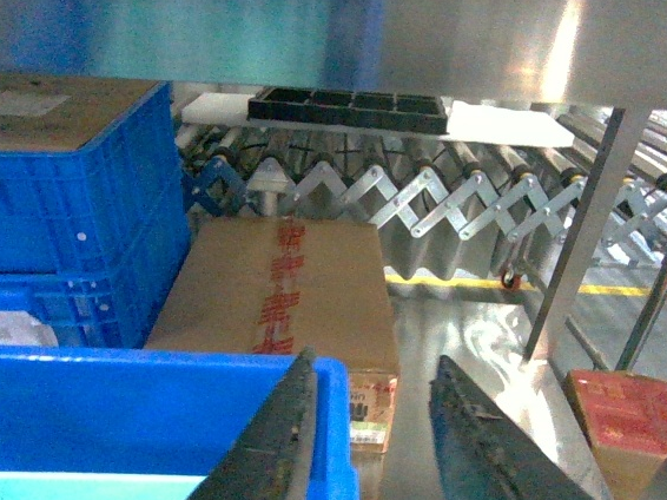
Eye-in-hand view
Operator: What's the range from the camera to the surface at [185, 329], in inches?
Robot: 28.6 inches.
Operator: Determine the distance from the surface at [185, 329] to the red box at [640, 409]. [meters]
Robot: 0.875 meters.
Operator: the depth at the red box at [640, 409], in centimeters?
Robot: 92.2 centimeters.
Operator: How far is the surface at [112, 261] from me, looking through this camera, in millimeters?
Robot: 606 millimeters.
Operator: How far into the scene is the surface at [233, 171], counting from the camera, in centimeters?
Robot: 103.2 centimeters.
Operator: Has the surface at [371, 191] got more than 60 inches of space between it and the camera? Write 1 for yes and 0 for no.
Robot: 0
